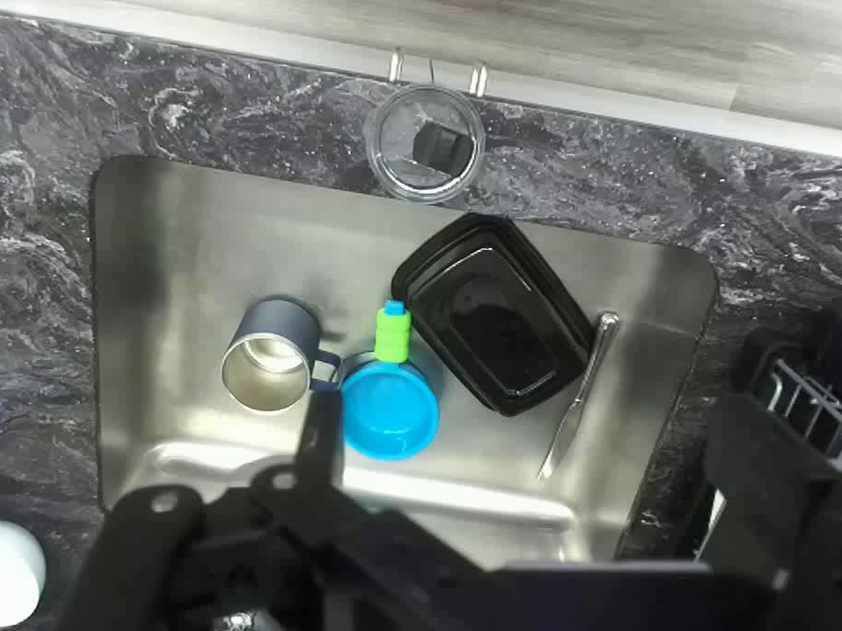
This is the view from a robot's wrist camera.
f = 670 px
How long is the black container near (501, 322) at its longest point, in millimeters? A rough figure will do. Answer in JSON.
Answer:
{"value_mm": 215}
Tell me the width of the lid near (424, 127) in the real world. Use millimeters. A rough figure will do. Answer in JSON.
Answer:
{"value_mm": 87}
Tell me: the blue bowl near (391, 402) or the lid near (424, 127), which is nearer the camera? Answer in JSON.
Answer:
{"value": "lid"}
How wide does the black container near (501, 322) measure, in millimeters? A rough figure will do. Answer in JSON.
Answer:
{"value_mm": 146}
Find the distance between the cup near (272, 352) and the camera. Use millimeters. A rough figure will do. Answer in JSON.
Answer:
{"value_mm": 728}
